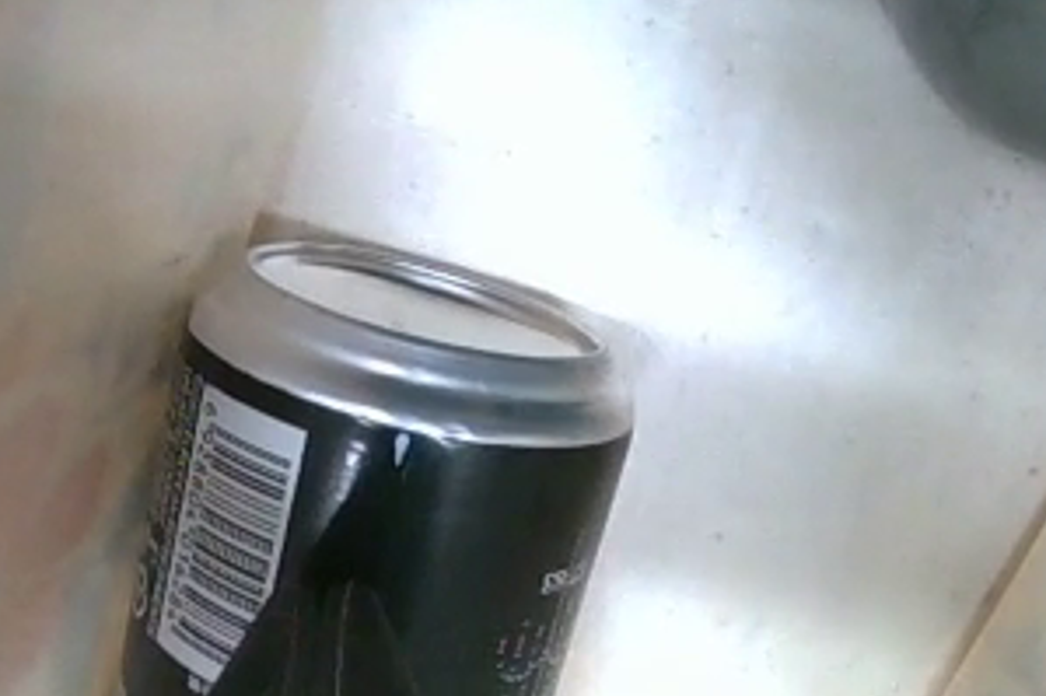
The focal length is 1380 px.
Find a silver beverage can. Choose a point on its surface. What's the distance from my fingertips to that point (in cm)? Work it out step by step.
Where the fingertips would meet: at (323, 619), depth ≈ 14.9 cm
Silver beverage can: at (414, 393), depth ≈ 15.0 cm
Forward = object depth - fingertip depth = 15.0 - 14.9 = 0.1 cm
Right of the fingertips ≈ 1.0 cm
Down from the fingertips ≈ -2.4 cm
Straight-line distance = √(forward² + right² + down²) = √(0.1² + 1.0² + (-2.4)²) = 2.6 cm
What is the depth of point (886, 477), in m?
0.195
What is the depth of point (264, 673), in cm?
11.5
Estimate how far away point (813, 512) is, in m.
0.197
